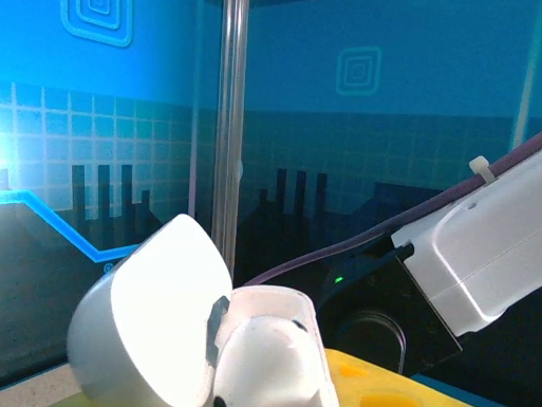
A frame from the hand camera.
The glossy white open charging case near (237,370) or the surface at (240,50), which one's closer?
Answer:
the glossy white open charging case near (237,370)
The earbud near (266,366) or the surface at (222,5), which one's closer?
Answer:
the earbud near (266,366)
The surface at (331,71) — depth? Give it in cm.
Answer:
72.0 cm
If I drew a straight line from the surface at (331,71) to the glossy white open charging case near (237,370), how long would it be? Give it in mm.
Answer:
710 mm
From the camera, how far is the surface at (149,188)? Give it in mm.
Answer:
720 mm
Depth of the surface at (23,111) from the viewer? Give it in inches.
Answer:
21.0 in
